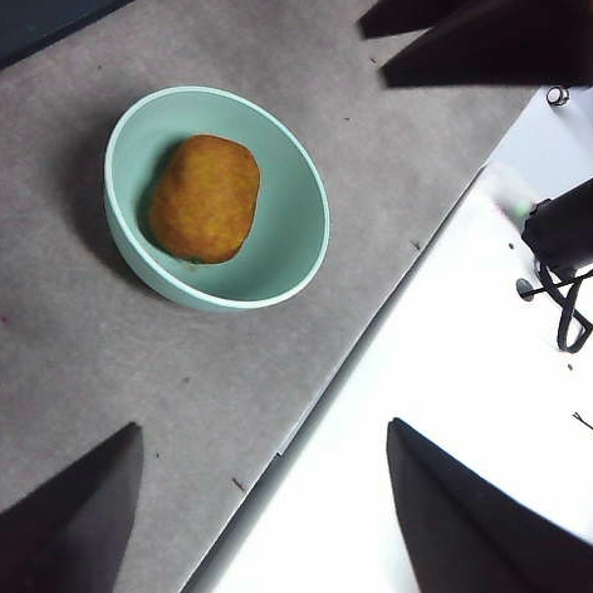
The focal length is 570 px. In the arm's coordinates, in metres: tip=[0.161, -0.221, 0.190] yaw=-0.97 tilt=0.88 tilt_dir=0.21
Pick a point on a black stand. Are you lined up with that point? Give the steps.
Black stand: pixel (584, 224)
Going straight down, the gripper lands at: (113, 507)
Gap right in the picture ≈ 0.306 m
Gap up in the picture ≈ 0.200 m
Picture right, in the arm's axes = (cos(yaw), sin(yaw)) = (cos(-0.97), sin(-0.97)) = (0.565, -0.825)
Picture up, in the arm's axes = (-sin(yaw), cos(yaw)) = (0.825, 0.565)
Move = gap right × picture right + gap up × picture up = 0.306 × (0.565, -0.825) + 0.200 × (0.825, 0.565) = (0.338, -0.139) m
Goal = tip + move = (0.161, -0.221) + (0.338, -0.139) = (0.499, -0.360) m
Length of the move = √(0.338² + (-0.139)²) = 0.365 m
Lined up (within 0.02 m)? 0.365 ≥ 0.02, so no
